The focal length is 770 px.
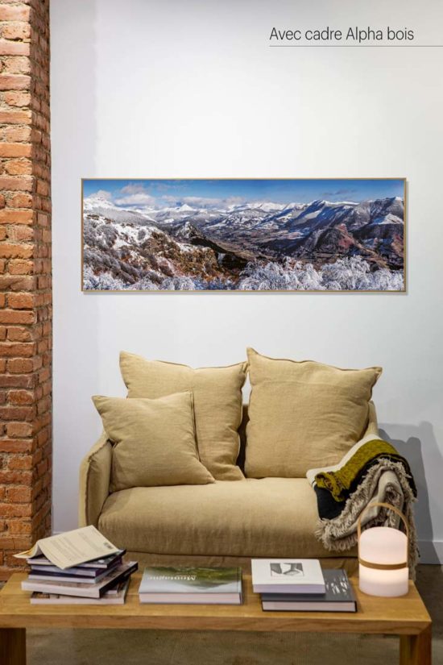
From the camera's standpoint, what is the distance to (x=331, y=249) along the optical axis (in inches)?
159

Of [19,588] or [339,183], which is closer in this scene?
[19,588]

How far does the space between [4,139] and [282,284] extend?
1563mm

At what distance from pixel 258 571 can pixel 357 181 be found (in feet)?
7.57

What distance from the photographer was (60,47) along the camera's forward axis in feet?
13.1

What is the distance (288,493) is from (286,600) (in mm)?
1050

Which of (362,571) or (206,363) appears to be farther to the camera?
(206,363)

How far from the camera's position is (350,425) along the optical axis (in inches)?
141

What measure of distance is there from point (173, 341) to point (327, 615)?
2109 mm

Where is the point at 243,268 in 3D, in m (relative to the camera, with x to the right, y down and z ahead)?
(0.12, -0.34, 4.07)

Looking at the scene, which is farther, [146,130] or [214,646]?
[146,130]

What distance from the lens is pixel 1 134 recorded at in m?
3.60

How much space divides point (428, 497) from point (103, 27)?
9.82 feet

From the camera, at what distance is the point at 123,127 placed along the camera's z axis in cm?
403

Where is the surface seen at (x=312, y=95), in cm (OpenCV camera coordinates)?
(47, -123, 397)

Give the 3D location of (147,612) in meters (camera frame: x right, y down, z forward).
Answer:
(-0.22, 0.82, 2.24)

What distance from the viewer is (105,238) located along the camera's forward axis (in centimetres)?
407

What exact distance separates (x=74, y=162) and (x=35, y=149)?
35 cm

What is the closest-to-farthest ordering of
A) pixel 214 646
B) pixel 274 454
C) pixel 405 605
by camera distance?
pixel 405 605, pixel 214 646, pixel 274 454

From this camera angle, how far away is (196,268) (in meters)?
4.08

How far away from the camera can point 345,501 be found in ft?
10.0

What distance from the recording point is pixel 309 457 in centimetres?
354

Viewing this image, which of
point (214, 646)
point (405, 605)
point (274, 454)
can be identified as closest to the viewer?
point (405, 605)
